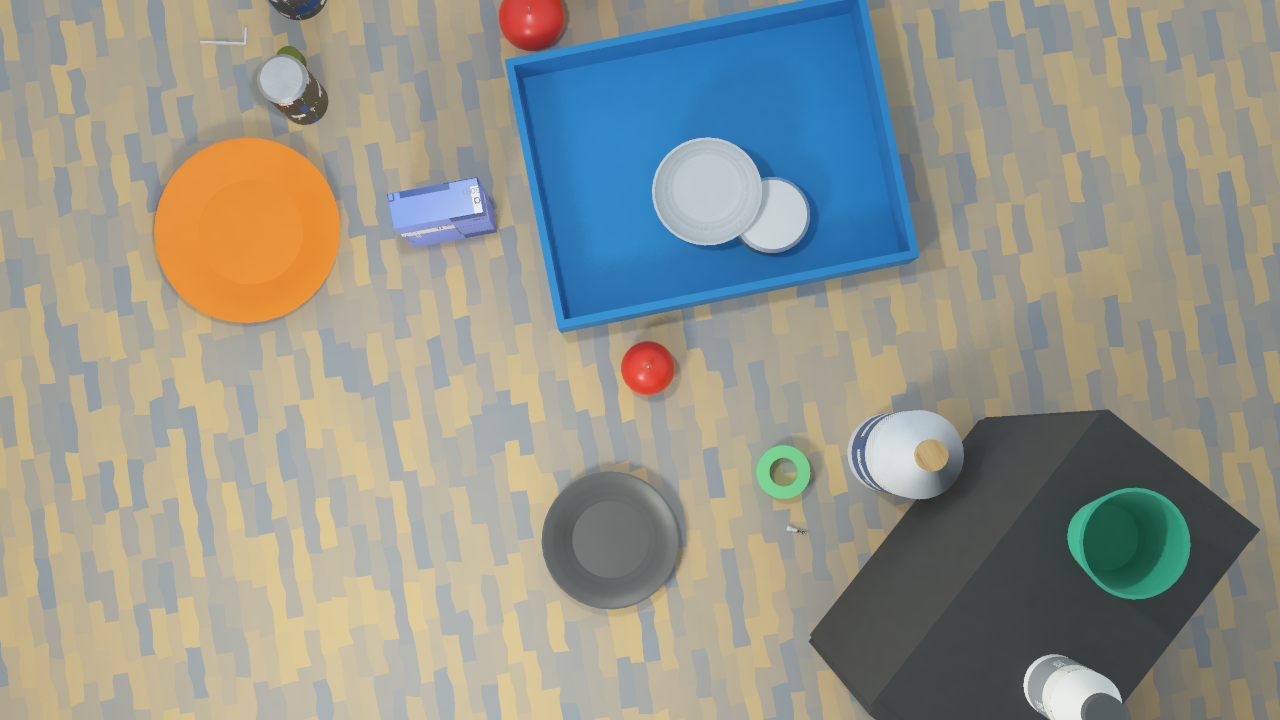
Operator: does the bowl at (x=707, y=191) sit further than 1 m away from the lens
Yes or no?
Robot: Yes.
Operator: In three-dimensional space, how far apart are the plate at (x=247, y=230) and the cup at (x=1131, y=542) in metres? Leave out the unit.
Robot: 1.04
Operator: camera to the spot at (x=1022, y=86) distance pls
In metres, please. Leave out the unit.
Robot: 1.99
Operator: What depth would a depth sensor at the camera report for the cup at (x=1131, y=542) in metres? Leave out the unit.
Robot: 1.44
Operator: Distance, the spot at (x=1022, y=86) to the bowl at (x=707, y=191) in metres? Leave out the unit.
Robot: 0.38
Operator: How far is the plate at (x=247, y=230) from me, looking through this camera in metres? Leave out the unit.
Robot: 1.98
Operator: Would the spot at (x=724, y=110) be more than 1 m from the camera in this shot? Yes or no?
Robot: Yes.
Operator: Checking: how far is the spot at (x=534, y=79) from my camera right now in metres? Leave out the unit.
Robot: 1.98
